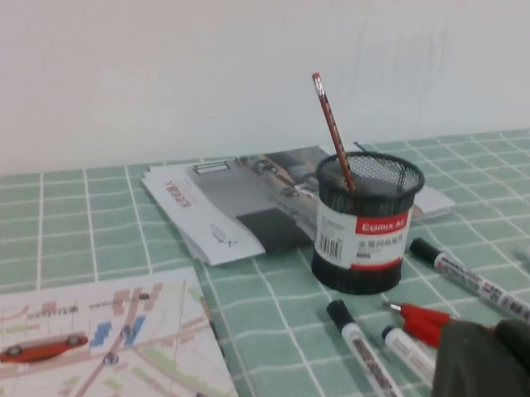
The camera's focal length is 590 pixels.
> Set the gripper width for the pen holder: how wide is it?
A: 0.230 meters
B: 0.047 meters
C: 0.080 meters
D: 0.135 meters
C
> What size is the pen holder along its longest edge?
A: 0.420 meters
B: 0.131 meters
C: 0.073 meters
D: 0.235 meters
B
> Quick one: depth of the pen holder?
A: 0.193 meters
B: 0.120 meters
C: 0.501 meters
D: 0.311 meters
C
